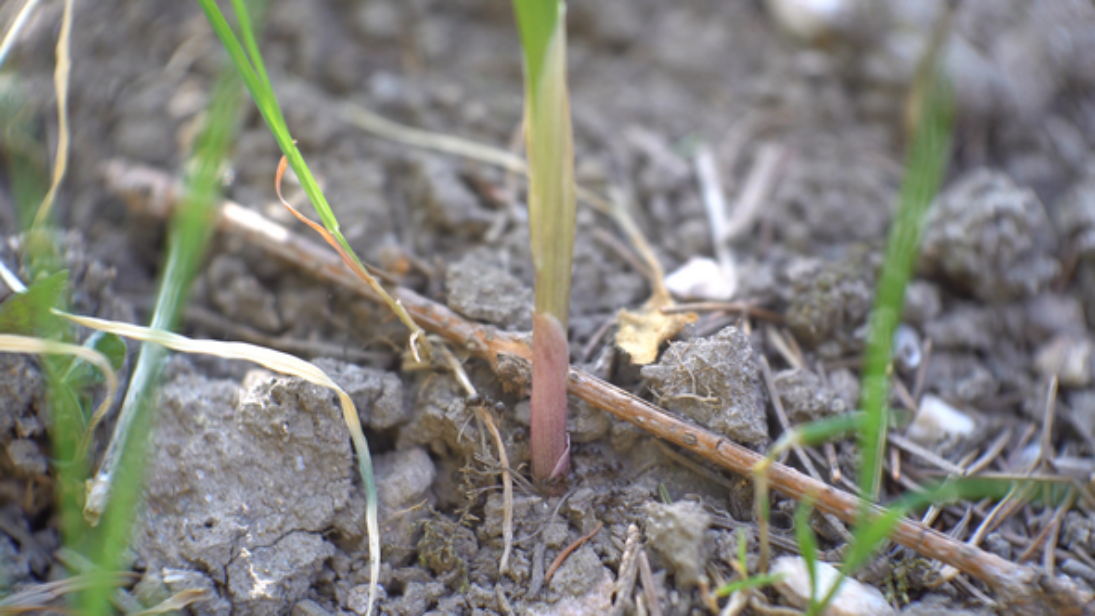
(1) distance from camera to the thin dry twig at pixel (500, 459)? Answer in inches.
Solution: 4.4 inches
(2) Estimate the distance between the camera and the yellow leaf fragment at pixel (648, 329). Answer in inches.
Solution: 4.8 inches
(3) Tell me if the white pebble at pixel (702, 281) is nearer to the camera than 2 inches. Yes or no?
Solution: no
